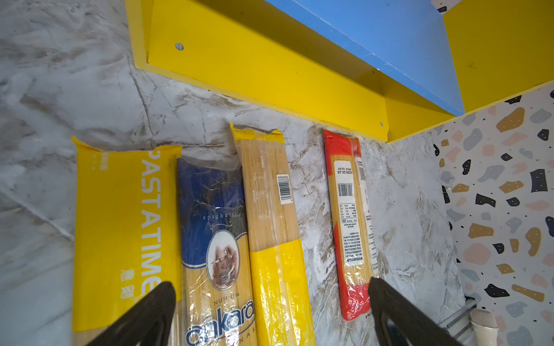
(1) In this photo, does point x=147, y=206 lie less than 10 inches from the point the shot was taken from? Reply YES or NO.
Solution: YES
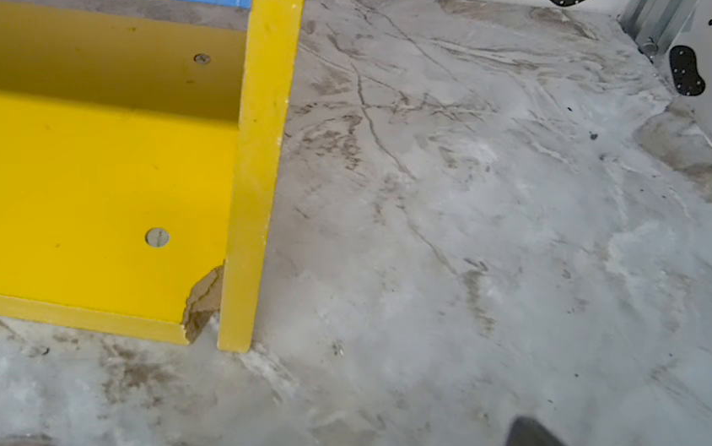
(2) In this photo, does point x=178, y=213 lie less than 6 inches from the point the shot was taken from? Reply YES or NO.
Solution: NO
